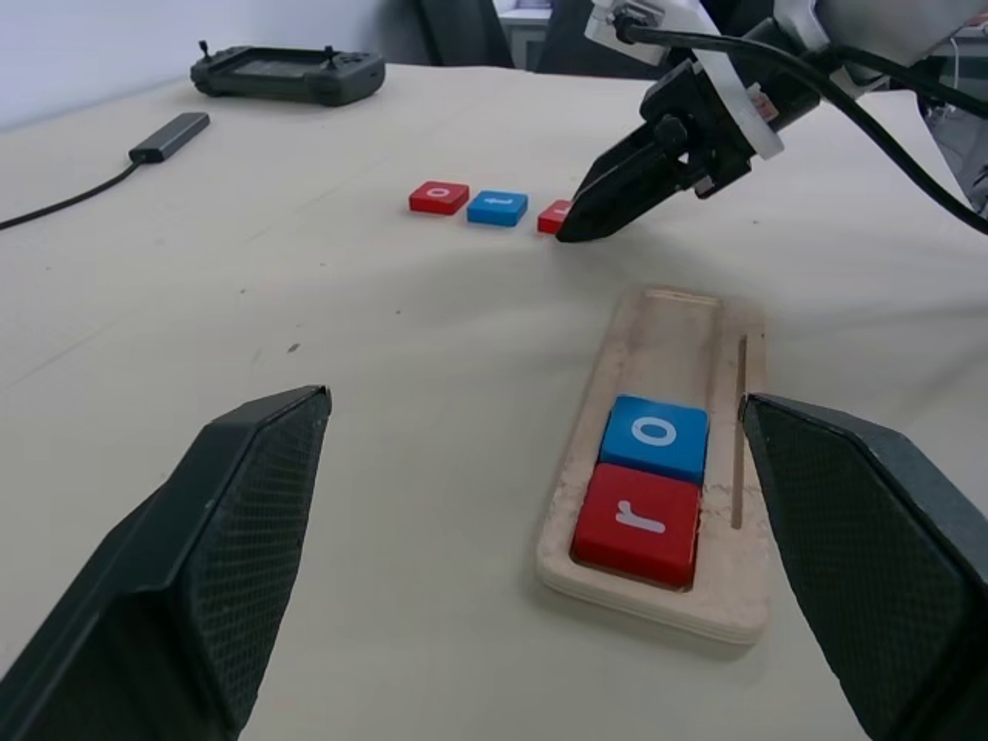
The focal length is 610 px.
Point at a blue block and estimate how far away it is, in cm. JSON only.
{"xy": [653, 436], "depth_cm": 19.0}
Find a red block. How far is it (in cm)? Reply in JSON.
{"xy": [639, 517], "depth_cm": 16.4}
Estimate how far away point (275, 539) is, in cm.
7.7
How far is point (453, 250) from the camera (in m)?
0.331
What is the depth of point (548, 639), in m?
0.152
